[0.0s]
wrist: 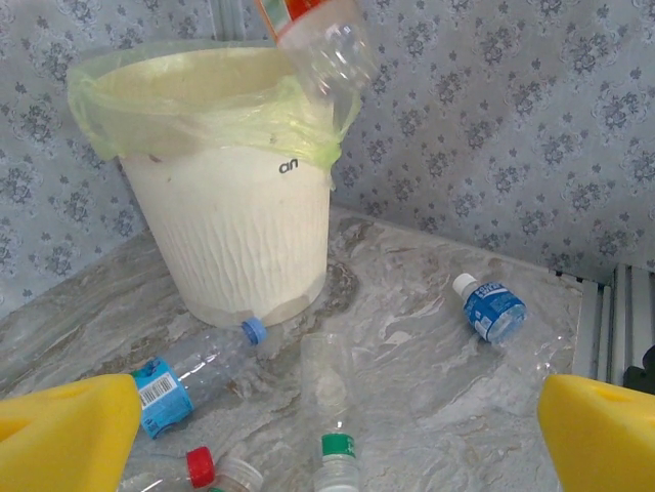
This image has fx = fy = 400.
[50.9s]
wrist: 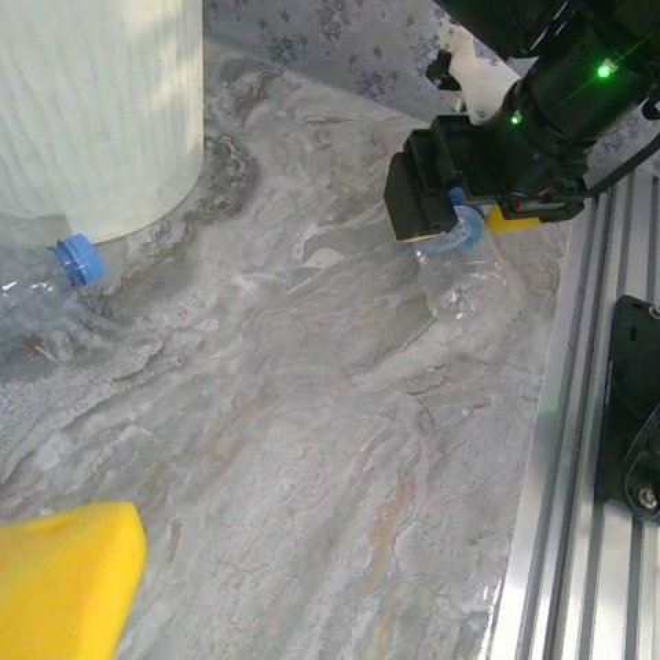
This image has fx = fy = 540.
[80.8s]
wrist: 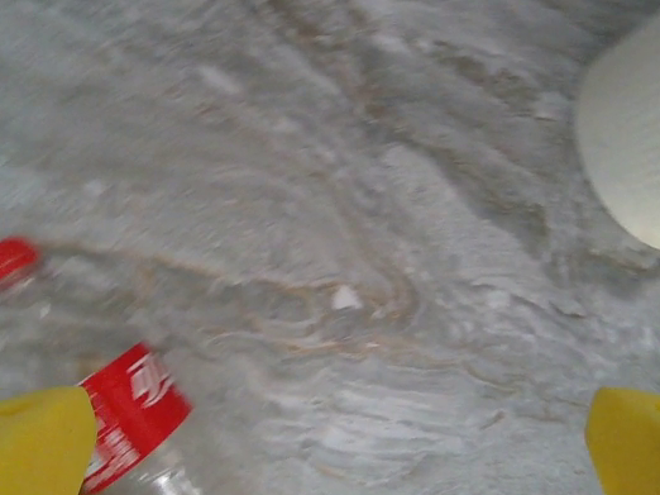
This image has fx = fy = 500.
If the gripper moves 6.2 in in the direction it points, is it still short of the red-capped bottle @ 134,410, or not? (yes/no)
no

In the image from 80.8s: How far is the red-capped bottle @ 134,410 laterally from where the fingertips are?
The side-to-side move that centers the gripper on the red-capped bottle @ 134,410 is 4 in to the left.

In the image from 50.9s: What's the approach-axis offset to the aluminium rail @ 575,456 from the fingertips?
In the gripper's forward direction, the gap from the tips to the aluminium rail @ 575,456 measures 10 in.

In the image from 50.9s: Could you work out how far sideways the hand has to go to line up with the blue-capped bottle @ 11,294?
The side offset from the fingertips to the blue-capped bottle @ 11,294 works out to 11 in to the left.

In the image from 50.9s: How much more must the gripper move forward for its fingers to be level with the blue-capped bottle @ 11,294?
Projected onto the approach axis, the distance from the fingertips to the blue-capped bottle @ 11,294 comes to 10 in.

